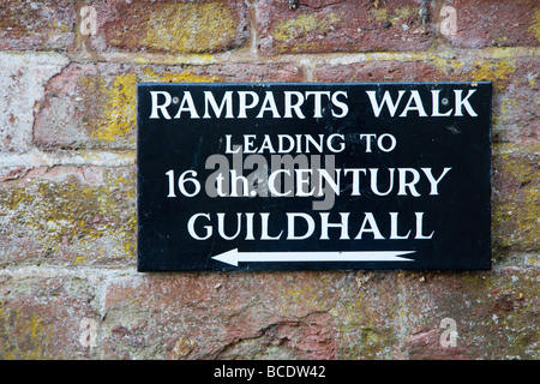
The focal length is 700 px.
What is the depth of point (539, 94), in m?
0.579
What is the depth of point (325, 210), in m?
0.577
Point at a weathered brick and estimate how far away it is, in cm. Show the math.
Location: (113, 100)
Opposite edges: (36, 119), (295, 66)
Span in pixels = sqrt((295 - 36)^2 + (119 - 66)^2) = 264 px
Actual span: about 22.2 cm
Distance from the camera = focal length * actual span / span in pixels = 700 * 22.2 / 264 = 58.9 cm
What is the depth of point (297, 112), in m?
0.576
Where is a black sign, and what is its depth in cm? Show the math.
Location: (313, 177)
Opposite edges: (138, 179), (489, 174)
Span in pixels = sqrt((489 - 138)^2 + (179 - 174)^2) = 351 px
Actual span: about 29.0 cm
Distance from the camera = focal length * actual span / span in pixels = 700 * 29.0 / 351 = 57.8 cm
